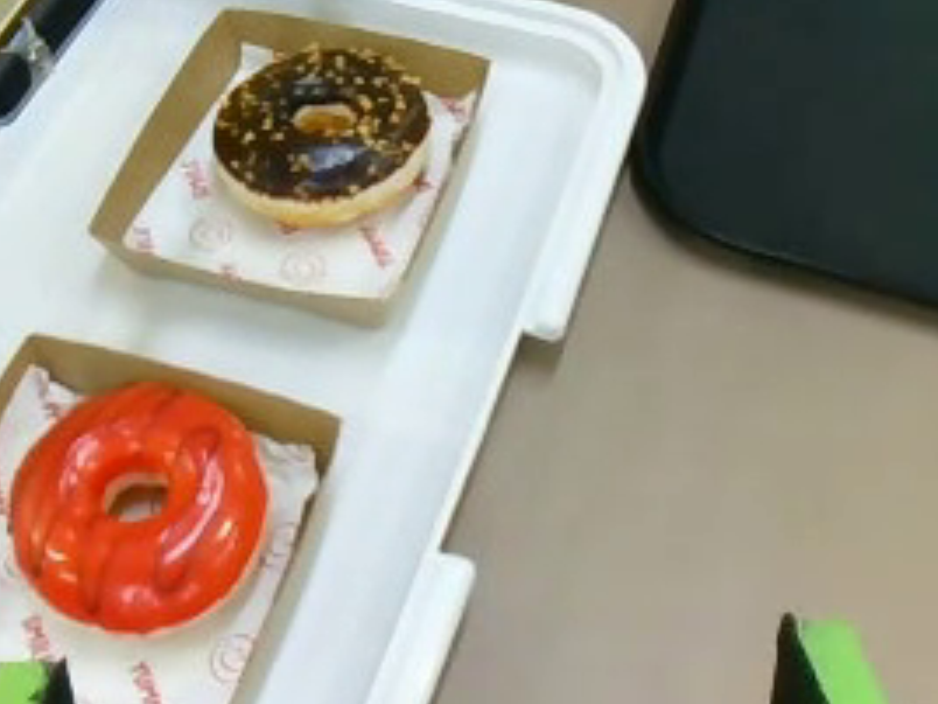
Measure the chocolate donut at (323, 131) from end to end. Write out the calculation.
True size: about 9.0 cm
Edge pixels: (215, 136), (425, 136)
Apparent size = 425 - 215 = 210 px
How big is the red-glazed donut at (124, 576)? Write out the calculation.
True size: about 8.9 cm
Edge pixels: (12, 507), (264, 507)
Apparent size = 264 - 12 = 252 px
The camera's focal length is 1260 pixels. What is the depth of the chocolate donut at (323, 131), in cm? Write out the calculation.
Depth = focal length * true size / apparent size = 1260 * 9.0 / 210 = 54.0 cm
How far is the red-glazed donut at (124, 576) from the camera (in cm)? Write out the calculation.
Depth = focal length * true size / apparent size = 1260 * 8.9 / 252 = 44.5 cm
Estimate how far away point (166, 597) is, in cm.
41.1
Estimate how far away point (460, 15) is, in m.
0.575
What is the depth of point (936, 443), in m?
0.461
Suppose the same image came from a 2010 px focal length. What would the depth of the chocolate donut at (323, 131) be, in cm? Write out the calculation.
Depth = focal length * true size / apparent size = 2010 * 9.0 / 210 = 86.1 cm
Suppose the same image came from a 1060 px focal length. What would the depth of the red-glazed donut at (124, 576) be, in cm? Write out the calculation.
Depth = focal length * true size / apparent size = 1060 * 8.9 / 252 = 37.4 cm
